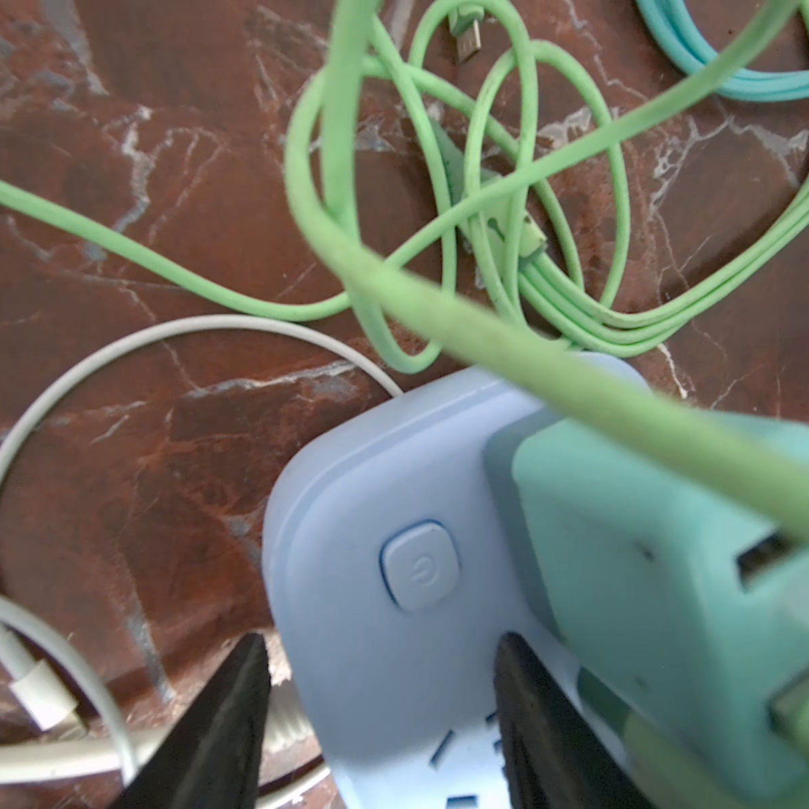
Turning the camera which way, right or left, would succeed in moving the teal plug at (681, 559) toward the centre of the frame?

Right

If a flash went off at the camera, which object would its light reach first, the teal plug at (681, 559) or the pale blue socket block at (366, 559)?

The teal plug

